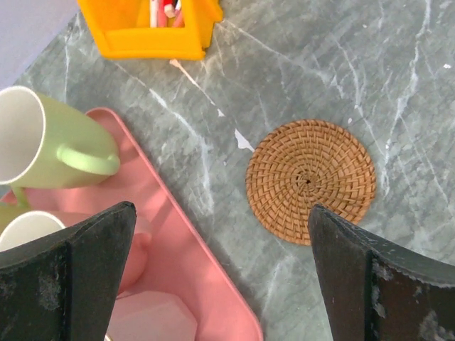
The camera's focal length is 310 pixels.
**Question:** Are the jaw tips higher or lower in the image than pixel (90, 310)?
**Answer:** higher

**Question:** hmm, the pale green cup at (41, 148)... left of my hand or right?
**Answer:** left

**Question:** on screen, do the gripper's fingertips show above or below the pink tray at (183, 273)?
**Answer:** above

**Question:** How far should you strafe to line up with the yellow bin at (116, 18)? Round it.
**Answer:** left by 12 centimetres

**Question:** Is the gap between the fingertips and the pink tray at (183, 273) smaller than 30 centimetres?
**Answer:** yes

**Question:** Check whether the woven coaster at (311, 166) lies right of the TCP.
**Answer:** yes

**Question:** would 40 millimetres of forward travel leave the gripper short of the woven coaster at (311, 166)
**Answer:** yes

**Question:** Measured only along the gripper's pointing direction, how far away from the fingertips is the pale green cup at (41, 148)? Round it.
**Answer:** approximately 8 centimetres

